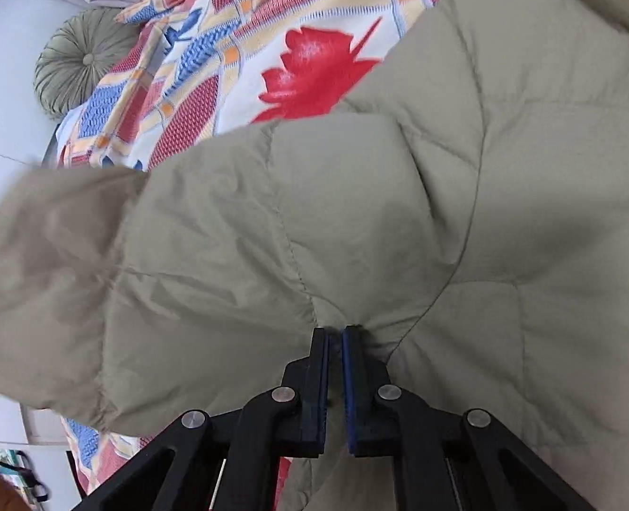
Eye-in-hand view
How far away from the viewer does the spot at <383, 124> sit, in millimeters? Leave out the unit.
111
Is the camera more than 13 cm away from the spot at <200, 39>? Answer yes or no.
yes
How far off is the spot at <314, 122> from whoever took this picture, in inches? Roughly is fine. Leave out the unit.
5
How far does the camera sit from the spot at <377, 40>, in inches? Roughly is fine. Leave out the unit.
6
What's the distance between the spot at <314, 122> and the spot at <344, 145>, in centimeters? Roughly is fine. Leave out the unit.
3
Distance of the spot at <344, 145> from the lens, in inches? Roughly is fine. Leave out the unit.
5
